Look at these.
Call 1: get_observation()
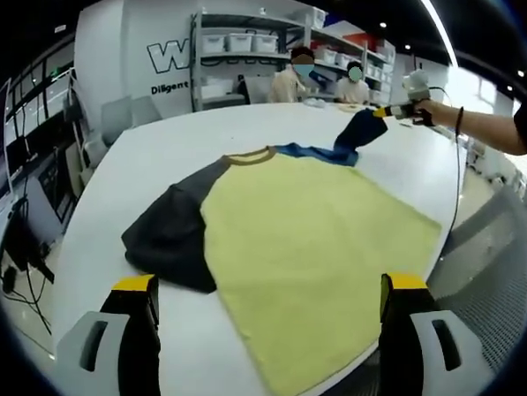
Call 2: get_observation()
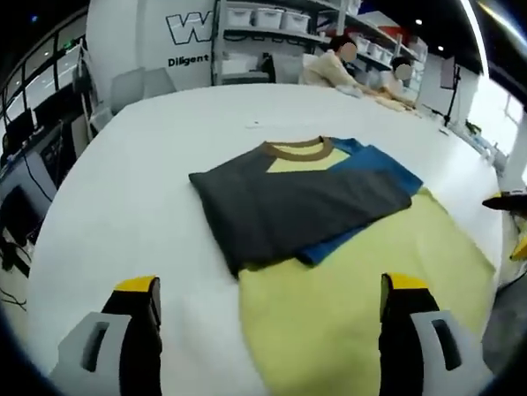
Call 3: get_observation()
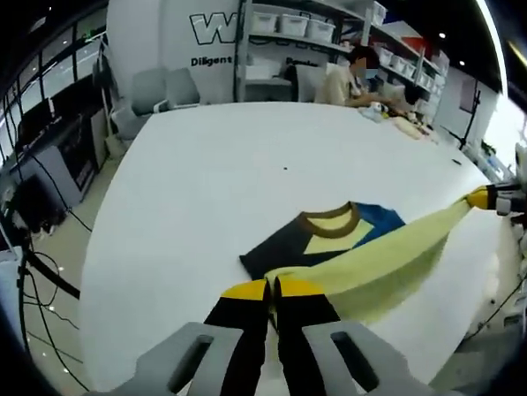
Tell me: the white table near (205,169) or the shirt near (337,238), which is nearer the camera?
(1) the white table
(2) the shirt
(2)
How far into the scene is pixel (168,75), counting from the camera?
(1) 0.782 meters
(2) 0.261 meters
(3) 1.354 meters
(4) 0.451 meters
(3)
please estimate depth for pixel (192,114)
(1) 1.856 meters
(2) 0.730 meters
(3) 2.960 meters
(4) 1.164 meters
(2)
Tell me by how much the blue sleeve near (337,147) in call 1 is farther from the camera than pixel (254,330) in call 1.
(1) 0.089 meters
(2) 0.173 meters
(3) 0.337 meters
(3)
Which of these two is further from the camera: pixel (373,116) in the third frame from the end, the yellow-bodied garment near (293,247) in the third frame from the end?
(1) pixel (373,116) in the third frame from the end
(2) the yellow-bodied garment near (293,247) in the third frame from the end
(1)
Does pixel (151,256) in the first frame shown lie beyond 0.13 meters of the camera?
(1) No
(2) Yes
(2)
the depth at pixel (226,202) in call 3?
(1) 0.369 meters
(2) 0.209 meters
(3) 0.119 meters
(1)
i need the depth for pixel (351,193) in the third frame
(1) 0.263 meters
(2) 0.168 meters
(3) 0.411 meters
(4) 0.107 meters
(3)
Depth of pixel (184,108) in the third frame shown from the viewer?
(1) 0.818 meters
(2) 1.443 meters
(2)
